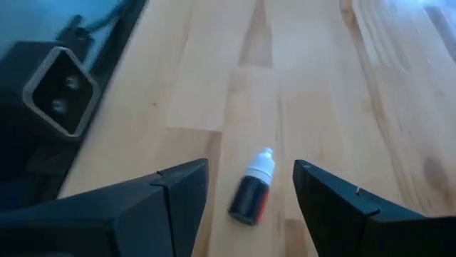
Is the bottle's width under 0.039 m? True or false? Answer: True.
Quick question, how long is the bottle? Answer: Roughly 0.051 m.
